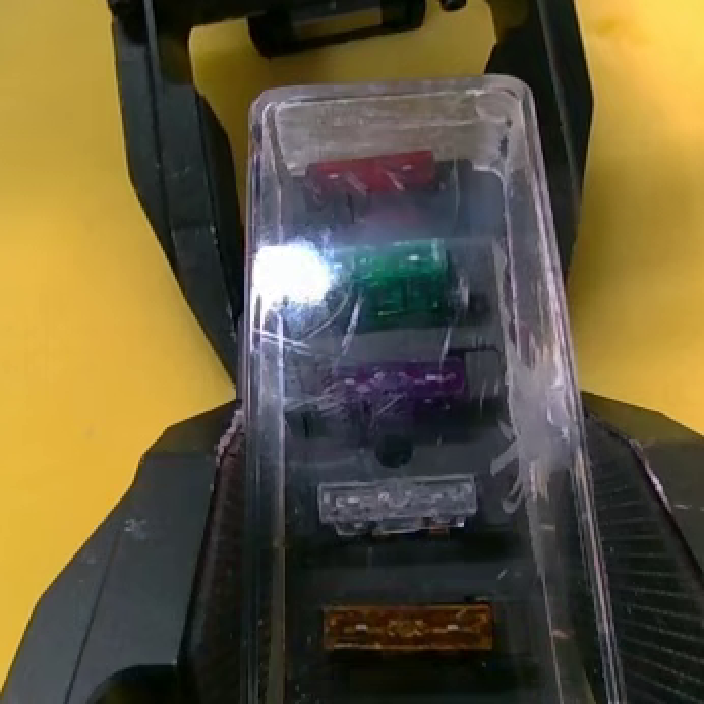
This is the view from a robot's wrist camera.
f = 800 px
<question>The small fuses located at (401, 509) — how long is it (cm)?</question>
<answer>1.7</answer>
